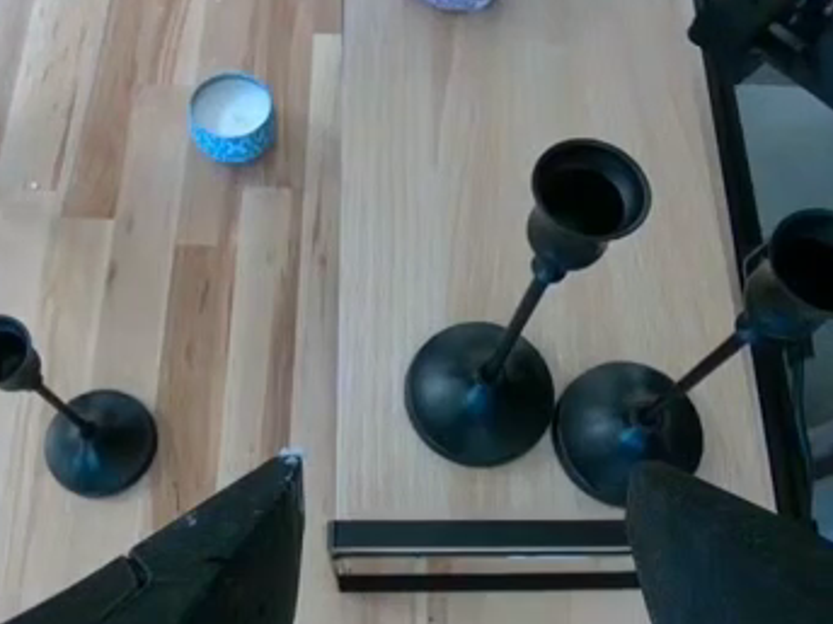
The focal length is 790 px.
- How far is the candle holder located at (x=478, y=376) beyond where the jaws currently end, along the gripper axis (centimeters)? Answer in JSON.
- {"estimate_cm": 23.0}
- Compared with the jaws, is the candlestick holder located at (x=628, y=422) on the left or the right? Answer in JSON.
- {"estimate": "right"}
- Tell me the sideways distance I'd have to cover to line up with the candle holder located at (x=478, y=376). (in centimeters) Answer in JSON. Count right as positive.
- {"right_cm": 2.6}
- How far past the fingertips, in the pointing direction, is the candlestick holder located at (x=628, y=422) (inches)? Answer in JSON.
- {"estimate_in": 8.7}
